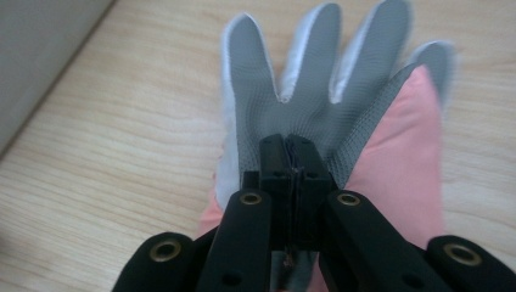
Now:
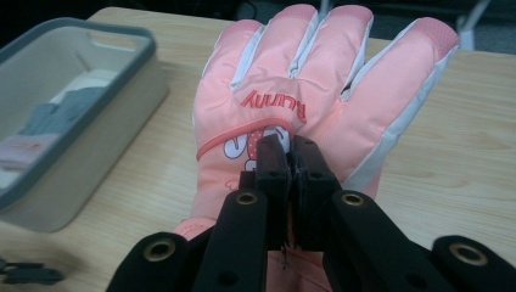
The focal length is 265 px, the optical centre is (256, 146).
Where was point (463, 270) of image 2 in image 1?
on the gripper
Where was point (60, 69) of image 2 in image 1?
out of view
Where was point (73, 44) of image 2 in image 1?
out of view
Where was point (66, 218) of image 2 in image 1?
out of view
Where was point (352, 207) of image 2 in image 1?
on the gripper
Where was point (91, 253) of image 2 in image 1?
[15, 232]
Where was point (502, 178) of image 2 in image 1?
out of view
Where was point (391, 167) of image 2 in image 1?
out of view
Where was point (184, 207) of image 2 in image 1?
[165, 149]
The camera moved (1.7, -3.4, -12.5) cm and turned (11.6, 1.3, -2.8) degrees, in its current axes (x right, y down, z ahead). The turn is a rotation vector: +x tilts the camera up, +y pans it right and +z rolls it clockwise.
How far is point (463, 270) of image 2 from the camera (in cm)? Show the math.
Match in image 1: it moves with the camera, so can't triangulate
Depth ≈ 5.0 cm
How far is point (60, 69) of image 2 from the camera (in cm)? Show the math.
Match in image 1: out of view, so can't triangulate
Depth ≈ 40.6 cm
